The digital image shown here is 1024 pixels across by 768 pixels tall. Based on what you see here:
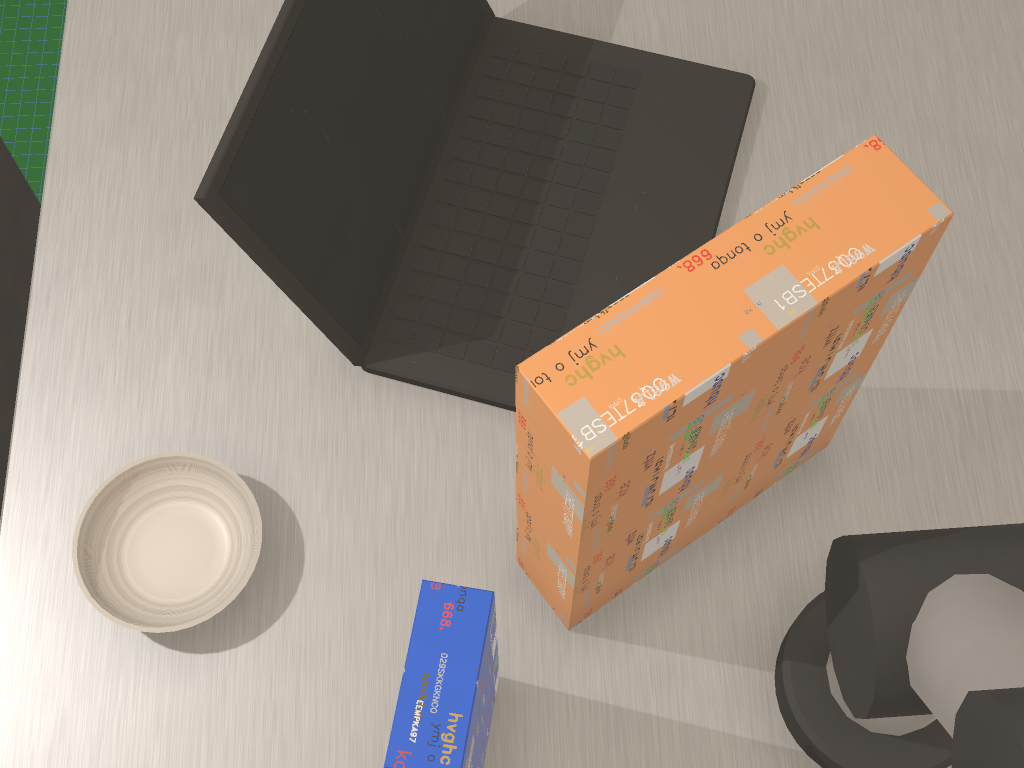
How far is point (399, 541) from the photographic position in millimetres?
863

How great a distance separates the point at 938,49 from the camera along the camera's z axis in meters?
1.025

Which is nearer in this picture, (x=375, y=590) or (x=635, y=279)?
(x=375, y=590)

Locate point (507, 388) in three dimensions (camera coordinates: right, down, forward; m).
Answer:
(-0.003, 0.003, 0.894)

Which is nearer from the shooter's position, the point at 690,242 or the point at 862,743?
the point at 862,743

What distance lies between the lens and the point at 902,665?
63.5 cm

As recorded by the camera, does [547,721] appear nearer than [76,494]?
Yes

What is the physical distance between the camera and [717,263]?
2.029 feet

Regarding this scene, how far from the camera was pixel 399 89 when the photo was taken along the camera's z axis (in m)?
0.918

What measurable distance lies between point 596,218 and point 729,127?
12.5 centimetres

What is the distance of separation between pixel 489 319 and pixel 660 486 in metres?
0.259

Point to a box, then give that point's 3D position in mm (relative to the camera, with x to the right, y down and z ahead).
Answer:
(712, 377), at (88, -3, 595)

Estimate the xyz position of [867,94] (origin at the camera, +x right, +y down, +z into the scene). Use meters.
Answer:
(0.265, -0.216, 1.008)

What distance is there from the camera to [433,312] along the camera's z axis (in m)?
0.917

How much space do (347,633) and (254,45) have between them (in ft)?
1.523

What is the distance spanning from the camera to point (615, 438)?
58.2cm

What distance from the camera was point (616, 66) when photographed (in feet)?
3.297

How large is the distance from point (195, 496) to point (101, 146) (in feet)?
0.957
